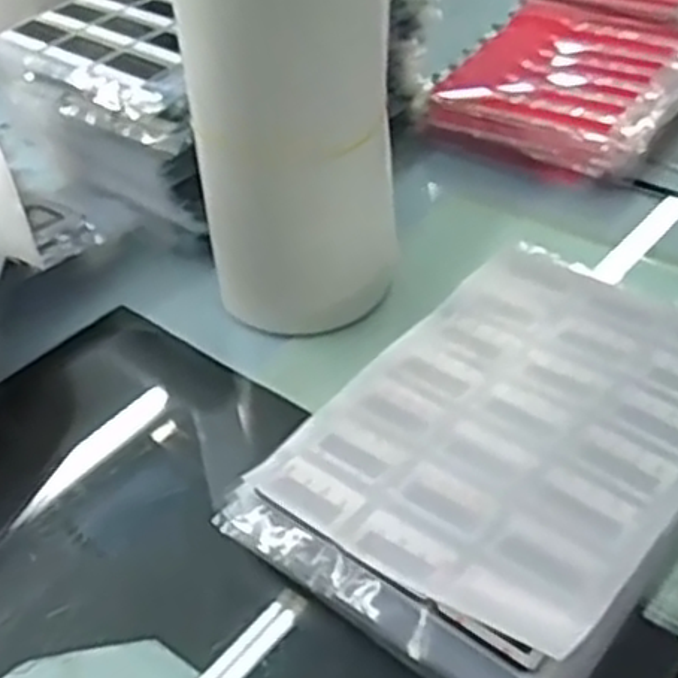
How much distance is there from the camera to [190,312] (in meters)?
0.74

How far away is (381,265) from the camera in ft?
2.33

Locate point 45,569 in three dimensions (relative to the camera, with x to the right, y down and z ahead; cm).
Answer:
(-17.2, 13.5, 55.5)

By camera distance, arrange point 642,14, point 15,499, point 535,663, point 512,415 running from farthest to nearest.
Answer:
point 642,14 > point 15,499 > point 512,415 > point 535,663

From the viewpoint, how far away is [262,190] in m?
0.65

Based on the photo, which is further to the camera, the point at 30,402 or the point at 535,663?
the point at 30,402

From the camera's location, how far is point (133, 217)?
0.78 metres

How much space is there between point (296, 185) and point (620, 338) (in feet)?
0.76

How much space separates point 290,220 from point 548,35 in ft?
1.37

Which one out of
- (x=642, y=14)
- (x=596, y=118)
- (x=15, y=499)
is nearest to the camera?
(x=15, y=499)

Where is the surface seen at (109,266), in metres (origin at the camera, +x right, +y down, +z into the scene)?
(-0.185, -0.058, 0.762)

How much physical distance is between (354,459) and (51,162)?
42.7cm

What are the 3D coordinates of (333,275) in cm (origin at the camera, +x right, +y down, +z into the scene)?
(-0.4, -4.5, 67.5)

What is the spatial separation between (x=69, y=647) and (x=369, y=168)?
0.36 meters

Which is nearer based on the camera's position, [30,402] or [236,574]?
[236,574]

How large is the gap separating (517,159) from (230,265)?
279 mm

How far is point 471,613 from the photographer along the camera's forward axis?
0.47 meters

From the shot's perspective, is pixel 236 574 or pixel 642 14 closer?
pixel 236 574

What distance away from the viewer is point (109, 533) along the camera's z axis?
1.869ft

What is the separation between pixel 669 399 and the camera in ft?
1.91

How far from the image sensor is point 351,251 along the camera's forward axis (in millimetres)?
676

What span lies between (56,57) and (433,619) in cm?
50.5

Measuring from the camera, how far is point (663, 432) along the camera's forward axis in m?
0.56
